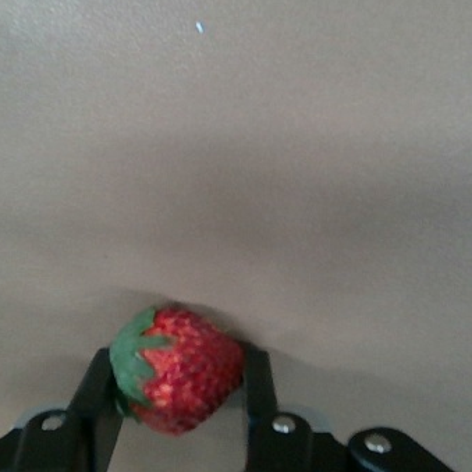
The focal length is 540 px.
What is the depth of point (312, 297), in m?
0.155
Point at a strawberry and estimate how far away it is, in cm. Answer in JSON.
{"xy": [176, 364], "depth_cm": 13.7}
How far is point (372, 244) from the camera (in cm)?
15.1
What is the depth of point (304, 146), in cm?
14.7
